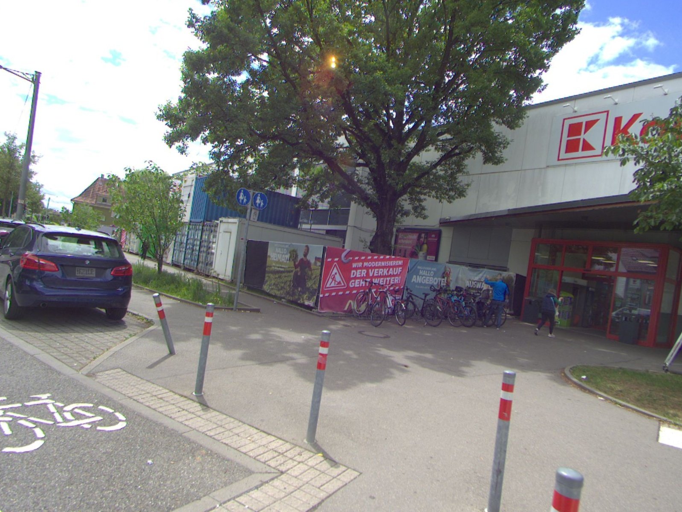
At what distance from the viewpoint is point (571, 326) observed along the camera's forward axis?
64.1ft

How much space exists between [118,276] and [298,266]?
279 inches

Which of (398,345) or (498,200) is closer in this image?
(398,345)

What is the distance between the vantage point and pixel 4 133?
72.9 ft

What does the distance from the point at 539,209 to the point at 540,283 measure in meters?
4.48

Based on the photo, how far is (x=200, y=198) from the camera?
78.3 feet

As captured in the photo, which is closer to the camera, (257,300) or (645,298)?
(257,300)

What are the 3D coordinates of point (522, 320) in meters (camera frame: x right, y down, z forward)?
(8.02, 2.76, 18.61)

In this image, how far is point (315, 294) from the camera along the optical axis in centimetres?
1293

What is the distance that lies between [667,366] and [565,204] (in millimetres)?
7455

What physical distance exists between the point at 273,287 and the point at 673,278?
15.3 metres

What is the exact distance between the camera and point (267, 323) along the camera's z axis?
9430 mm

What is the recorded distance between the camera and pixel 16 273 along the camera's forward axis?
6308 millimetres

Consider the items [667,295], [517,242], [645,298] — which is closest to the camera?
[645,298]

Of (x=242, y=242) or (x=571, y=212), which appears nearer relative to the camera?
(x=571, y=212)

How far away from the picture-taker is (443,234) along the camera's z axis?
2530 centimetres

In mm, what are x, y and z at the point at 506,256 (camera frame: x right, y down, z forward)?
(8586, 10, 21909)

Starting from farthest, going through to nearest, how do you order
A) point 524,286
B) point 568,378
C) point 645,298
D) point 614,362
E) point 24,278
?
point 524,286
point 645,298
point 614,362
point 568,378
point 24,278

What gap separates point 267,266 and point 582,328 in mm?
14981

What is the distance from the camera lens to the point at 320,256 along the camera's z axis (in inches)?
509

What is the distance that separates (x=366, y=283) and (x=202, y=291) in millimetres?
5101

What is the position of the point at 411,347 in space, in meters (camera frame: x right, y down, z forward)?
(1.50, 1.89, 8.96)

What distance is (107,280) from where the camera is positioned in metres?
7.05
